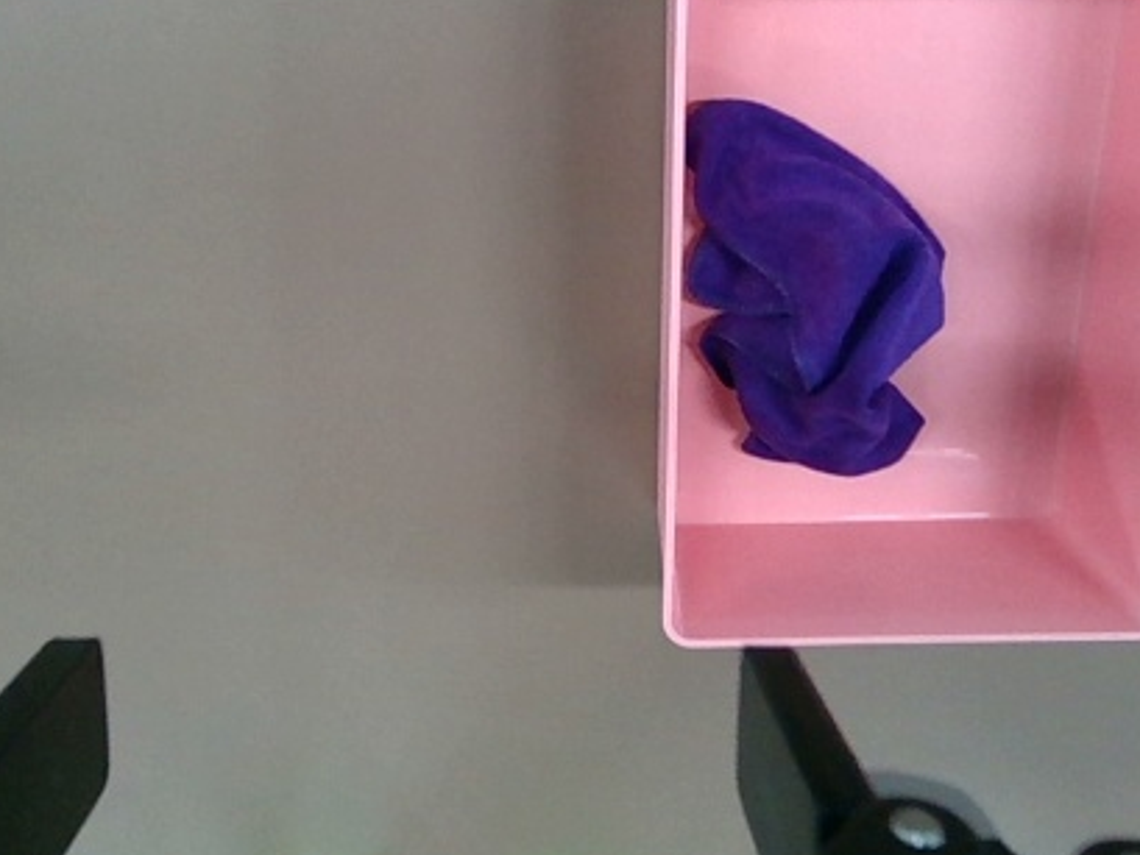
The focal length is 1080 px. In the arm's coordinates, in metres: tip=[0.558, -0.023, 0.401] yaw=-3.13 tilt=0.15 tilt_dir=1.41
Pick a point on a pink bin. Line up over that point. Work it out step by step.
Pink bin: at (918, 608)
Where the gripper would land: (495, 190)
Error right in the image ~ 0.210 m
Error up in the image ~ -0.200 m
Image right, in the arm's axes = (cos(yaw), sin(yaw)) = (cos(-3.13), sin(-3.13)) = (-1.000, -0.012)
Image up, in the arm's axes = (-sin(yaw), cos(yaw)) = (0.012, -1.000)
Move = error right * image right + error up * image up = 0.210 * (-1.000, -0.012) + (-0.200) * (0.012, -1.000) = (-0.212, 0.197) m
Target = tip + move = (0.558, -0.023) + (-0.212, 0.197) = (0.346, 0.174) m
Distance to move = sqrt((-0.212)**2 + 0.197**2) = 0.289 m
Lined up to begin with (within 0.02 m)? 0.289 >= 0.02, so no
